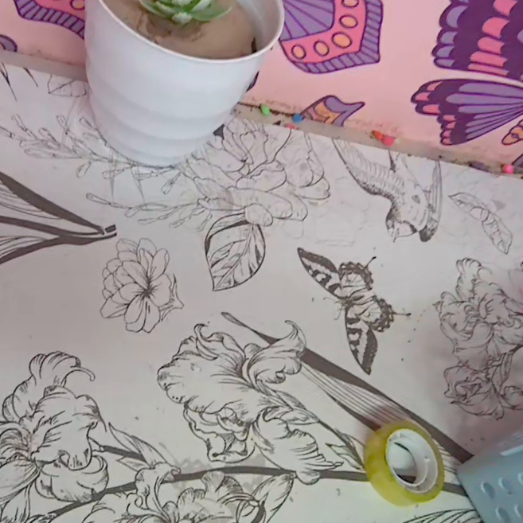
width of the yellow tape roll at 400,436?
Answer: 5.0 centimeters.
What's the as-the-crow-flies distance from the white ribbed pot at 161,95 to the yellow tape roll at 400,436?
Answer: 25.5 centimeters.
